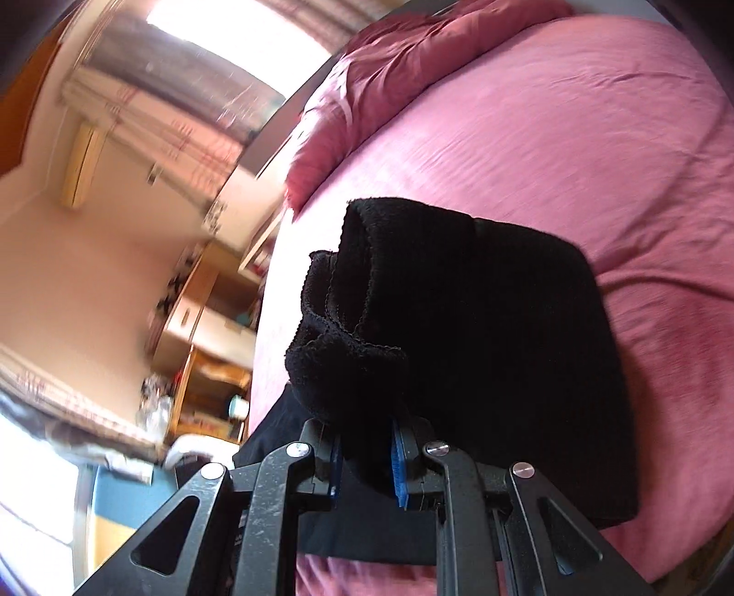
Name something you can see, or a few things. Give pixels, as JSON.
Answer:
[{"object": "cloth", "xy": [527, 366]}, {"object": "bed", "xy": [390, 60]}]

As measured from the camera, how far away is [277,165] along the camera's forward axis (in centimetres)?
160.1

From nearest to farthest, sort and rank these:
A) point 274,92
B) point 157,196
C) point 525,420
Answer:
1. point 525,420
2. point 274,92
3. point 157,196

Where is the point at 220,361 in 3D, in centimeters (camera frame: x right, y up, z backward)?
(-87.2, -26.3, -156.1)

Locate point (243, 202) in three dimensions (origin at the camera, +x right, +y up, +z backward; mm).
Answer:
(-841, 810, -1741)

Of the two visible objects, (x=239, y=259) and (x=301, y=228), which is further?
(x=239, y=259)

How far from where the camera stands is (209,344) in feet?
4.950

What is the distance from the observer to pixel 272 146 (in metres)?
1.506

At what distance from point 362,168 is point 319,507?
937 mm

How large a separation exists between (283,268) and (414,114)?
2.279ft

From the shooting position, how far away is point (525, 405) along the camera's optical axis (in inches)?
6.49

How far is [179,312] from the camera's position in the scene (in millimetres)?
1463

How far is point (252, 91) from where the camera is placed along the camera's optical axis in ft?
4.274

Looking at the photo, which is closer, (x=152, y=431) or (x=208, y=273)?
(x=152, y=431)

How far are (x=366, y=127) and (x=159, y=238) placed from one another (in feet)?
6.616

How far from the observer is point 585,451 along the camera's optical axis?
0.450ft

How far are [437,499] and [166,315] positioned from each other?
2.269m

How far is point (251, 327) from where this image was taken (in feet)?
6.442
